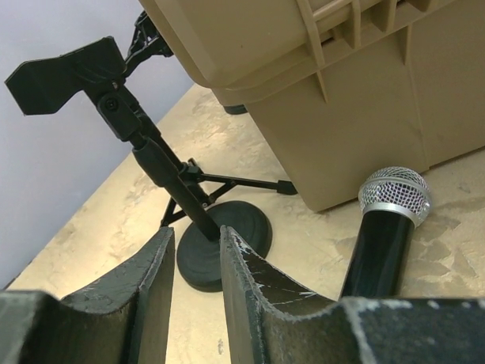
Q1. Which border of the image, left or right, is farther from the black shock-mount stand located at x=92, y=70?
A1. right

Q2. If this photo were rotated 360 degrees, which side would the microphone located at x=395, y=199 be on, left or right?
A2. right

